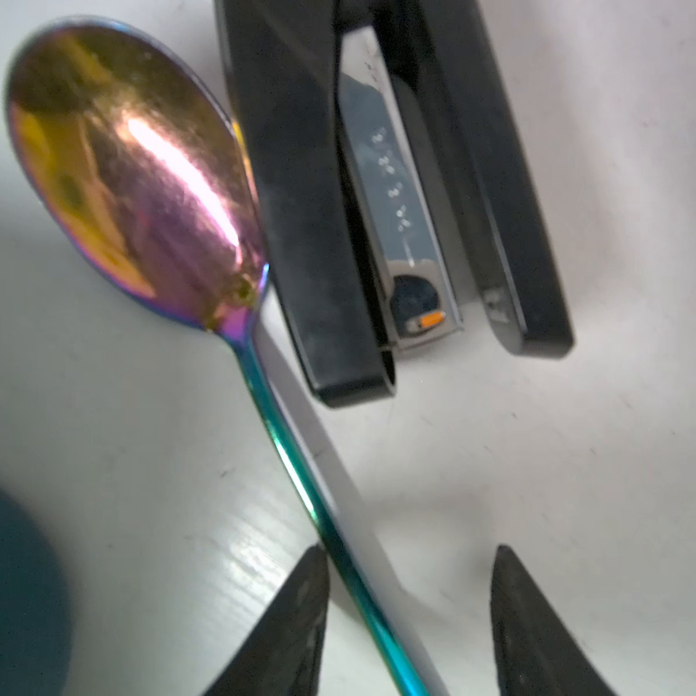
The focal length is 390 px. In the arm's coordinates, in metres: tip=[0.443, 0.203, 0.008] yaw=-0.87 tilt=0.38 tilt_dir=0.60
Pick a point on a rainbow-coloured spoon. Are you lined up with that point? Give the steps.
Rainbow-coloured spoon: at (126, 143)
Where the gripper would land: (399, 567)
Offset right in the picture ≈ -0.052 m
Offset up in the picture ≈ 0.086 m
Picture right, in the arm's axes = (cos(yaw), sin(yaw)) = (cos(-0.87), sin(-0.87)) = (0.645, -0.764)
Picture up, in the arm's axes = (-sin(yaw), cos(yaw)) = (0.764, 0.645)
Move = offset right · picture right + offset up · picture up = -0.052 · (0.645, -0.764) + 0.086 · (0.764, 0.645) = (0.032, 0.095) m
New position = tip + move = (0.443, 0.203) + (0.032, 0.095) = (0.475, 0.298) m
Length of the move = √(0.032² + 0.095²) = 0.100 m
Lined up (within 0.02 m)? 0.100 ≥ 0.02, so no
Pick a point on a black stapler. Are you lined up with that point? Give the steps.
Black stapler: at (366, 88)
Where the gripper would land: (399, 567)
Offset right in the picture ≈ -0.008 m
Offset up in the picture ≈ 0.093 m
Picture right, in the arm's axes = (cos(yaw), sin(yaw)) = (cos(-0.87), sin(-0.87)) = (0.645, -0.764)
Picture up, in the arm's axes = (-sin(yaw), cos(yaw)) = (0.764, 0.645)
Move = offset right · picture right + offset up · picture up = -0.008 · (0.645, -0.764) + 0.093 · (0.764, 0.645) = (0.066, 0.066) m
New position = tip + move = (0.443, 0.203) + (0.066, 0.066) = (0.509, 0.269) m
Length of the move = √(0.066² + 0.066²) = 0.093 m
Lined up (within 0.02 m)? 0.093 ≥ 0.02, so no
